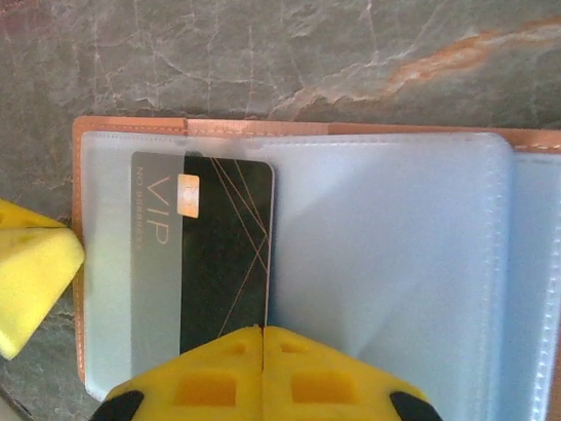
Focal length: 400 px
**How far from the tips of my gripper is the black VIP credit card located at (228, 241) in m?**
0.027

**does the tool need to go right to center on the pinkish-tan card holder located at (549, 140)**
yes

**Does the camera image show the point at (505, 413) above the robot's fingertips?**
no

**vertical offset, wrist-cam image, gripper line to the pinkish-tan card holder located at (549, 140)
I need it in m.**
0.050 up

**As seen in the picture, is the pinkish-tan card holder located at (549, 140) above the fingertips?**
yes

